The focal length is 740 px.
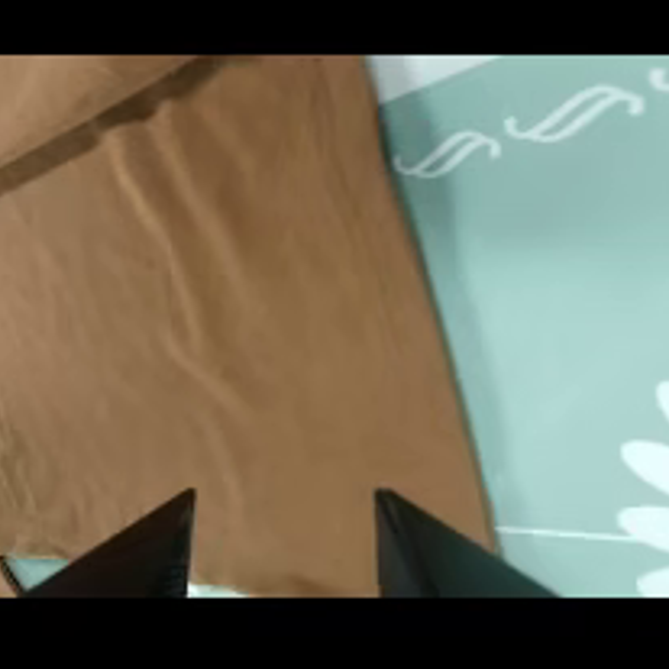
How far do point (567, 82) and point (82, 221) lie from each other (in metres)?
0.215

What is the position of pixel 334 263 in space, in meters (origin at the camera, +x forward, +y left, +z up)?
(0.252, 0.000, 0.024)

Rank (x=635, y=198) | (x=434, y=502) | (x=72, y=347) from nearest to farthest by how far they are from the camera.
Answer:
(x=635, y=198) < (x=434, y=502) < (x=72, y=347)

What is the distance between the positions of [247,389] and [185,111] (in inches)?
4.32

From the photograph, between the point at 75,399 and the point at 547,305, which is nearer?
the point at 547,305

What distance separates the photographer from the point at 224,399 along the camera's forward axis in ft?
1.023

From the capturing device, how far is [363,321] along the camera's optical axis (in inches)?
10.02

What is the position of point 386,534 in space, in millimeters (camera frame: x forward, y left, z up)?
(179, -12, -49)

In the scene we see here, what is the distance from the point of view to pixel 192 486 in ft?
1.146

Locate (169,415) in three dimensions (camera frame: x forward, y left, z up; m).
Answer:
(0.339, 0.077, -0.038)

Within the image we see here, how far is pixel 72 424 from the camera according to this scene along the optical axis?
0.394 meters

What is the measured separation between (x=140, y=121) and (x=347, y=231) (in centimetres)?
9.8

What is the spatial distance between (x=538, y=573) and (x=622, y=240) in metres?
0.118

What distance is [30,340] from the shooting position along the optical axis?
15.26 inches

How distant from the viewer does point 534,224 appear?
20.8cm

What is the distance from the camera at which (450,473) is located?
257 mm

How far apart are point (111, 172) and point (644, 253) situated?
205 millimetres

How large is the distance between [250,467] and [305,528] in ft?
0.116

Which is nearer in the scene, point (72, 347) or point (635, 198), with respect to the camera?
point (635, 198)

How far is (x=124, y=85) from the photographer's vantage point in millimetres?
278

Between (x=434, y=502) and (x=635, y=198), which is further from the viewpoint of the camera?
(x=434, y=502)

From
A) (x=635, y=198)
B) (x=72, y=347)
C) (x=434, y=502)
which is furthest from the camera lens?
(x=72, y=347)

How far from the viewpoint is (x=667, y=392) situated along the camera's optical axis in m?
0.204
